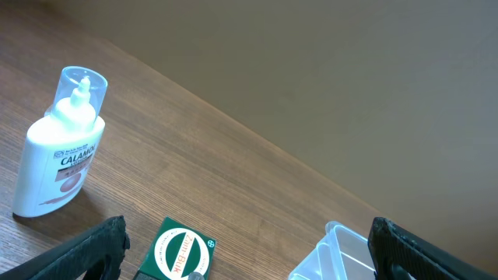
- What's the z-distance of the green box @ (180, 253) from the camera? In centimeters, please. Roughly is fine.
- 24 cm
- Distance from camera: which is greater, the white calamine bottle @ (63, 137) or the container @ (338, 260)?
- the container
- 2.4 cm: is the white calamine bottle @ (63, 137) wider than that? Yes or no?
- yes
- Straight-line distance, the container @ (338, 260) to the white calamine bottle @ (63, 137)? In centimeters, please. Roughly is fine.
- 26 cm
